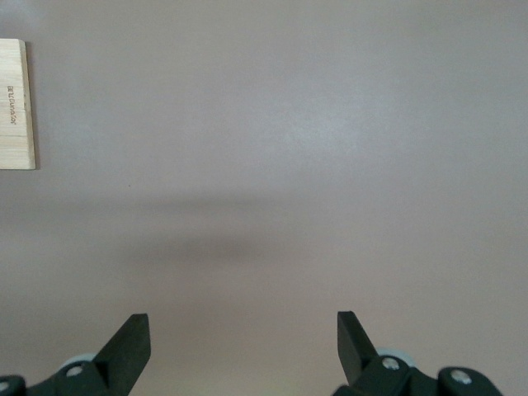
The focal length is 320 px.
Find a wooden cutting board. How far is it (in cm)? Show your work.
Position in the image: (17, 152)
Edge pixels: (17, 40), (17, 168)
Size in pixels = 168 - 40 = 128 px
Actual size ≈ 23.3 cm
Depth = focal length × actual size / size in pixels = 320 × 23.3 / 128 = 58.2 cm
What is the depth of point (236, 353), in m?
0.671
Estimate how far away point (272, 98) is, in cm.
59.6
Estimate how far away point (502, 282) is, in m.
0.633
